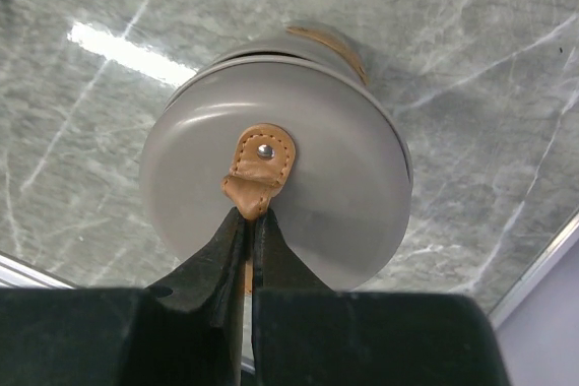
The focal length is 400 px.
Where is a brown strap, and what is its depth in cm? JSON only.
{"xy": [257, 177], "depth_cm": 13.1}
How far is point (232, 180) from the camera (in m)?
0.13
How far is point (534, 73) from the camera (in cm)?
29.7
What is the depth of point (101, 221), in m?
0.44
